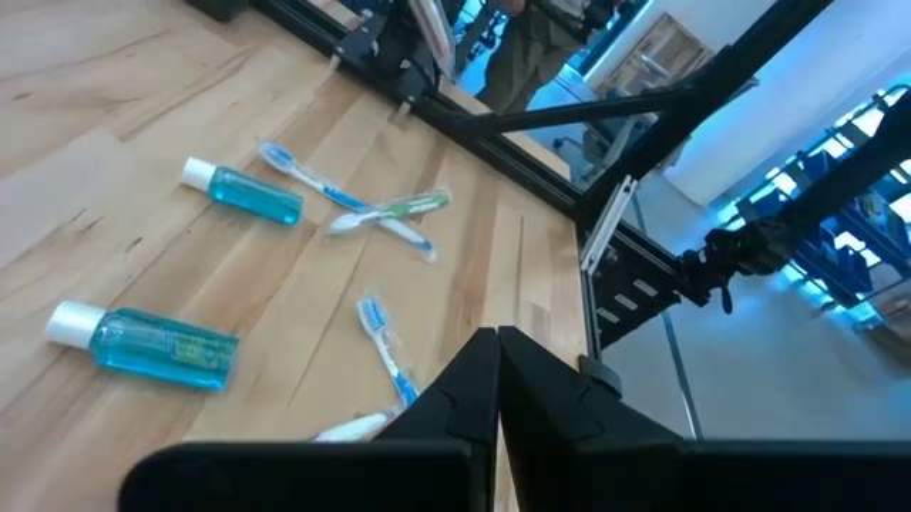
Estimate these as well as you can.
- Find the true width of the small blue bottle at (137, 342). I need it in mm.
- That'd be about 32 mm.
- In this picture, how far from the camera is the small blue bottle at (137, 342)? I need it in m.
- Approximately 0.250 m.
